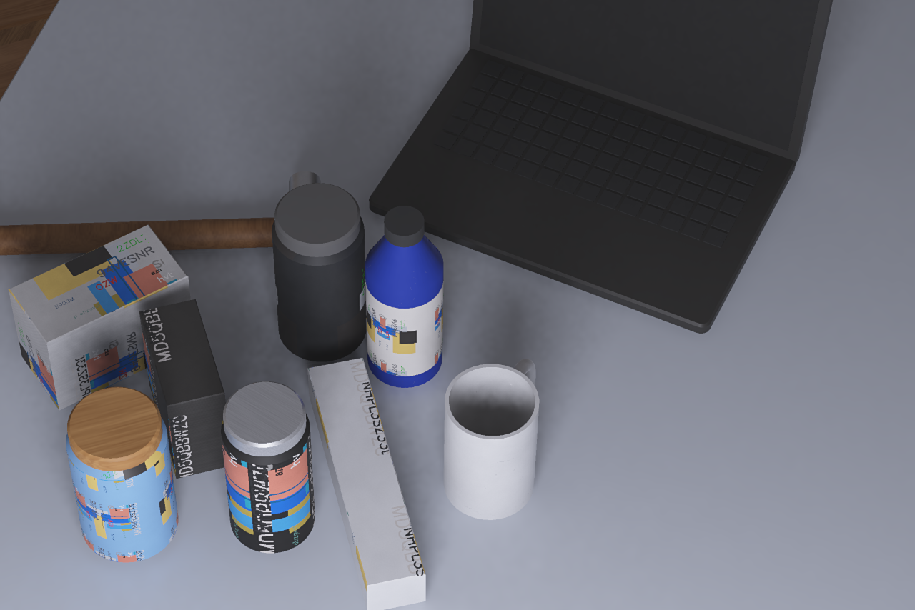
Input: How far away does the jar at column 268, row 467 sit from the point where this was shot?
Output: Approx. 177 cm.
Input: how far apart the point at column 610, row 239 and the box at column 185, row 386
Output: Approx. 40 cm.
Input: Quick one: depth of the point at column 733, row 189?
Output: Approx. 208 cm.
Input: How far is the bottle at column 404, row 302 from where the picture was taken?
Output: Approx. 188 cm.
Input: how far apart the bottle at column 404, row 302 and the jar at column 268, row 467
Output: Approx. 19 cm.
